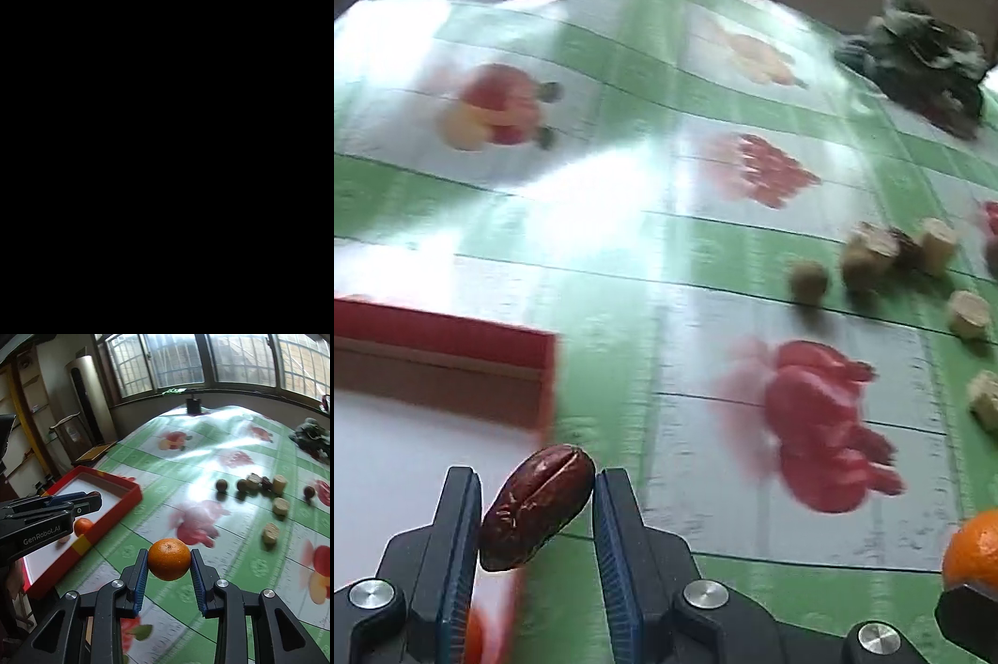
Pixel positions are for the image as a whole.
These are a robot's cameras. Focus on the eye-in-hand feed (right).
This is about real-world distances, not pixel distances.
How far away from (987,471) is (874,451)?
2.59 inches

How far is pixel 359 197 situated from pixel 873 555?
12.21 inches

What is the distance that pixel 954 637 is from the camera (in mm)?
123

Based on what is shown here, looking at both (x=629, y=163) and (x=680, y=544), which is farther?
(x=629, y=163)

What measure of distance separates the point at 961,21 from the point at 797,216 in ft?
4.429

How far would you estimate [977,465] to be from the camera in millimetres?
242

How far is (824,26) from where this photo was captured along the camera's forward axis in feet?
2.028

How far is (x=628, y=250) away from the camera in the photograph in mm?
299

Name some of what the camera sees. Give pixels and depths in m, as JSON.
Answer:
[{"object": "dark red date", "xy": [538, 506], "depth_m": 0.108}]

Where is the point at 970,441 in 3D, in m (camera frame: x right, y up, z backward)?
(0.150, -0.050, -0.250)

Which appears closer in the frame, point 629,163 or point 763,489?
point 763,489

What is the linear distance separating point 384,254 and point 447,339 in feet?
0.303

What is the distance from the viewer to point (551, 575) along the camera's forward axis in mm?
178

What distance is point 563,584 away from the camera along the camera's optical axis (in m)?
0.177

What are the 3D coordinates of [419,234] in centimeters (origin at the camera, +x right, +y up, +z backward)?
(-12.8, 5.3, -28.4)

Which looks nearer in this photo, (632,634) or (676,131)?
(632,634)

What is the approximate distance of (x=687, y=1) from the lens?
20.41 inches

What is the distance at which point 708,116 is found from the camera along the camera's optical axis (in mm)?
420
